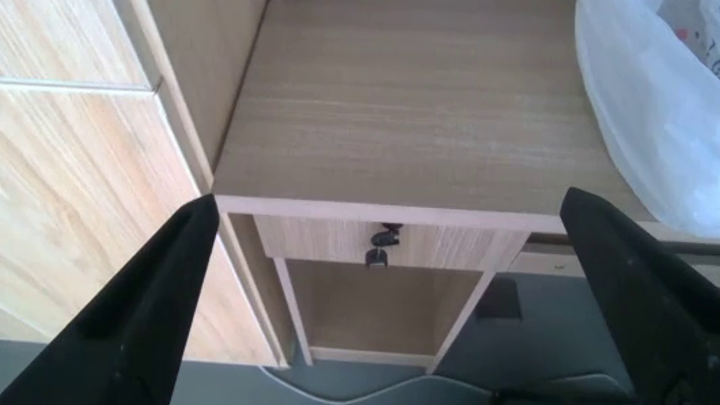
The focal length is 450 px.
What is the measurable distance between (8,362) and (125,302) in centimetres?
122.0

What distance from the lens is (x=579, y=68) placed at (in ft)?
1.72

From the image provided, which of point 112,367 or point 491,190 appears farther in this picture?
point 491,190

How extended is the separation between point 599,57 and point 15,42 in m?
0.47

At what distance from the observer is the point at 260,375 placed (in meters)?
0.96

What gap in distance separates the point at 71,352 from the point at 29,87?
1.089 ft

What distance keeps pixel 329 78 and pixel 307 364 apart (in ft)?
2.27

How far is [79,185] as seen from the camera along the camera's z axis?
0.42 metres

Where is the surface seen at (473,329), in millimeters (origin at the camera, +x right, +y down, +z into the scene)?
(255, 294, 1036)

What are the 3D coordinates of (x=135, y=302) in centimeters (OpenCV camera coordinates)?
(-4.6, 2.0, 8.9)

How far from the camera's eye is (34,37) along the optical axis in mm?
289

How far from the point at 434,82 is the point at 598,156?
0.18m

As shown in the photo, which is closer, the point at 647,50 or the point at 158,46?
the point at 158,46

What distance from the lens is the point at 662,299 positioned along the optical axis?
90 mm

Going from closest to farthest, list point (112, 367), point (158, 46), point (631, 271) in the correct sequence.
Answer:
point (112, 367)
point (631, 271)
point (158, 46)

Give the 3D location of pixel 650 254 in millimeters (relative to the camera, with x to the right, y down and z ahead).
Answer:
(63, 12, 100)

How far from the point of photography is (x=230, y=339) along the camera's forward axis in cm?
76.6

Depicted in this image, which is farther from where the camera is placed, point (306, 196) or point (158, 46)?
point (306, 196)

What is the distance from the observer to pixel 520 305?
3.529 ft

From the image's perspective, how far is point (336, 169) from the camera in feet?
1.38

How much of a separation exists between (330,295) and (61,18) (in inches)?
29.36

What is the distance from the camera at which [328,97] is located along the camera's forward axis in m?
0.48

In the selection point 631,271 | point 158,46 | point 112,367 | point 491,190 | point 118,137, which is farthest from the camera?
point 491,190
